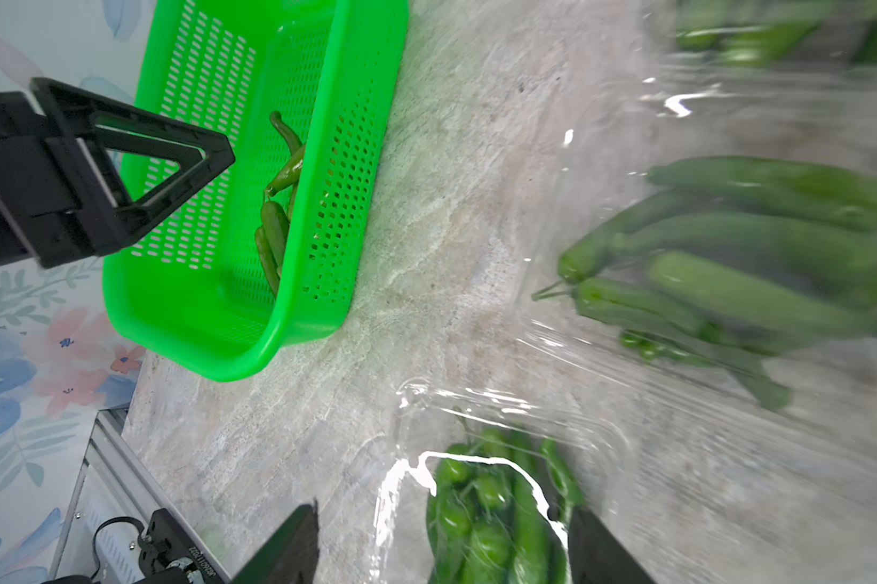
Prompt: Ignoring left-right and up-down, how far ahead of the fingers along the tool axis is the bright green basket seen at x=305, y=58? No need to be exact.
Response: About 0.39 meters.

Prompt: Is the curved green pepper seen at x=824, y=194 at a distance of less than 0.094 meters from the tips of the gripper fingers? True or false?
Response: False.

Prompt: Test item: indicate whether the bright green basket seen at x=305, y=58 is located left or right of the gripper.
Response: The bright green basket seen at x=305, y=58? left.

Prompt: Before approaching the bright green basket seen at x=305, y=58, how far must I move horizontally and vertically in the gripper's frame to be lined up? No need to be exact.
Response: The gripper should go 0.16 meters left and 0.15 meters up.

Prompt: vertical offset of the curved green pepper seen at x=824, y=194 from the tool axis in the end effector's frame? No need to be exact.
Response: The gripper's vertical error to the curved green pepper seen at x=824, y=194, expressed in its own frame, is 0.06 meters up.

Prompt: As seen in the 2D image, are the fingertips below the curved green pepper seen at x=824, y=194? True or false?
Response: True.

